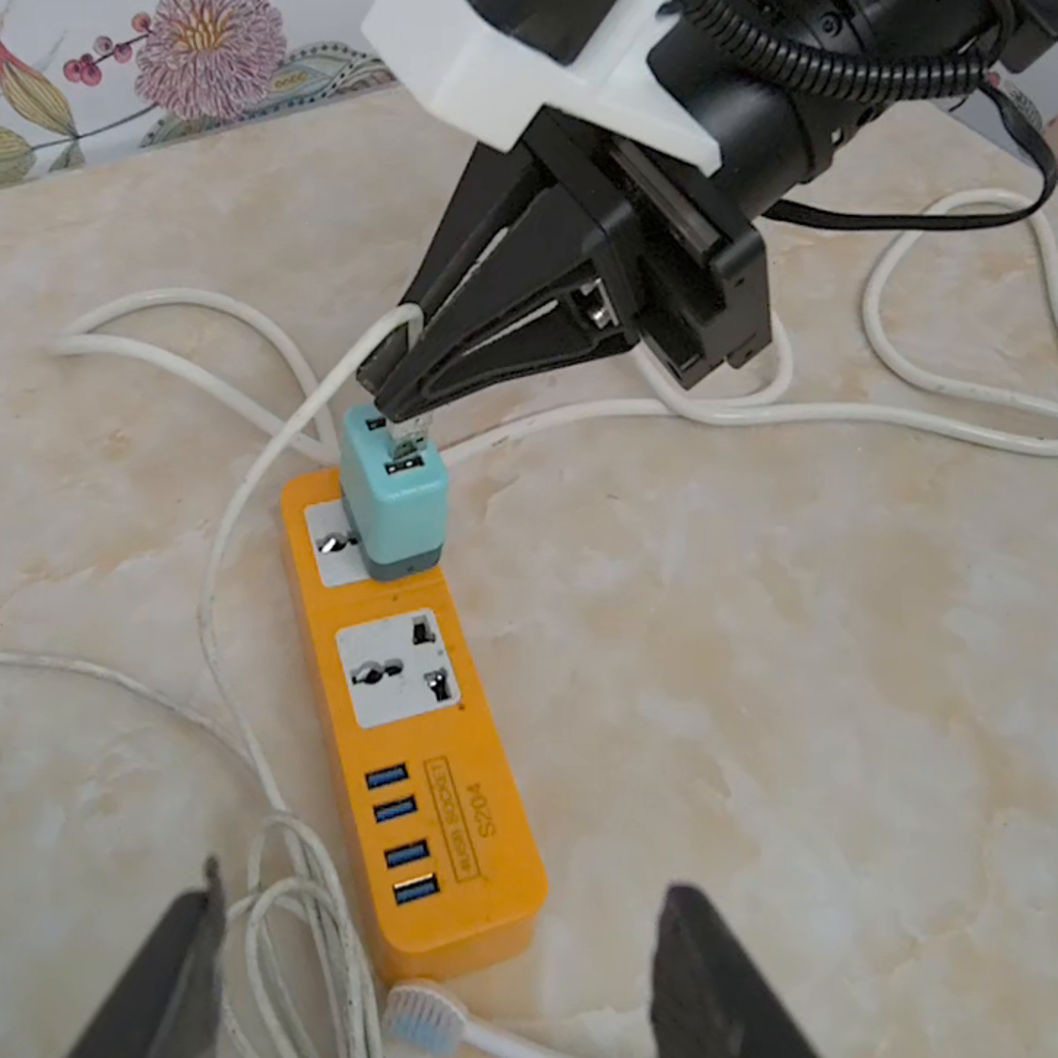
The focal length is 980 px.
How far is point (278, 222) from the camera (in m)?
0.513
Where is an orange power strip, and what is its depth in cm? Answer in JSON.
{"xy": [452, 871], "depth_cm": 27.3}
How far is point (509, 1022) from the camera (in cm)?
28.0
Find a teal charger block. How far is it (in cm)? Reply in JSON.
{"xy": [393, 488], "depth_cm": 31.2}
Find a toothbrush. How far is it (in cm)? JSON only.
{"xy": [423, 1029], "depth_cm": 27.2}
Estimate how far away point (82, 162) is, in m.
0.568
